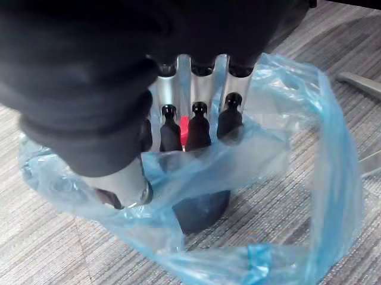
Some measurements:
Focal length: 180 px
Query: Depth to the spot at (x=64, y=138), please. Give it in m. Digits only.
Result: 0.057
Query: Determine whether the spot at (x=14, y=246) or the spot at (x=160, y=63) is closer to the camera.
Result: spot at (x=160, y=63)
Query: how far away is the spot at (x=66, y=254) from the camera in this shot
Give it in m. Digits only.
Result: 0.379
Query: Camera distance of the spot at (x=26, y=273)? Give it in m. Digits only.
Result: 0.375
Query: closer one? the spot at (x=231, y=210) / the spot at (x=36, y=240)
Result: spot at (x=231, y=210)
Query: What distance is there between the spot at (x=14, y=246) and the spot at (x=26, y=273)? Give it in m. Digits only.
Result: 0.093
